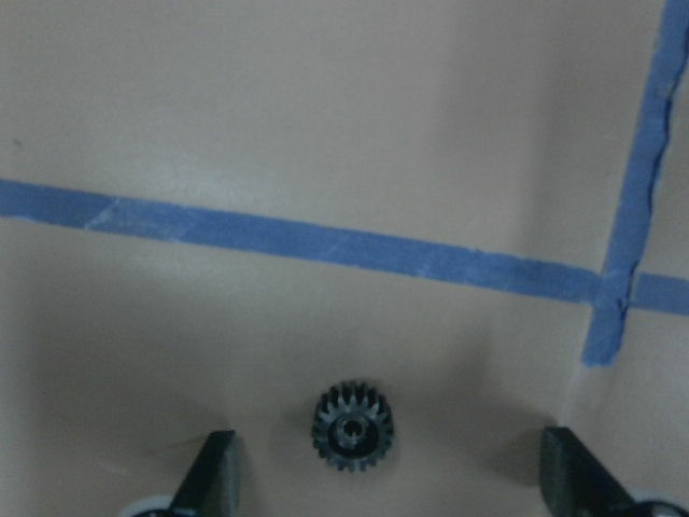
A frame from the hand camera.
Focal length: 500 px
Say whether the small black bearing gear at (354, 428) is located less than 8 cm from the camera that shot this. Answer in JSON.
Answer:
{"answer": false}
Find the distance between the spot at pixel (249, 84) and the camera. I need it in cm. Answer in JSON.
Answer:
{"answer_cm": 12.9}
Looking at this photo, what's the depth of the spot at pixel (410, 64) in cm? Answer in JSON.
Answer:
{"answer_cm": 12.8}
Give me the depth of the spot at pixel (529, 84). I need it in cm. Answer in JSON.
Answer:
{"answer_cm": 12.9}
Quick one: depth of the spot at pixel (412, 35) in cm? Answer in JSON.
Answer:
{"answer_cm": 12.7}
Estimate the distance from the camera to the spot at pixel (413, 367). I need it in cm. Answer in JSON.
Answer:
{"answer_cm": 14.0}
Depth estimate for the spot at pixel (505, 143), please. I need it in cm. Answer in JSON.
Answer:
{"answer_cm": 13.1}
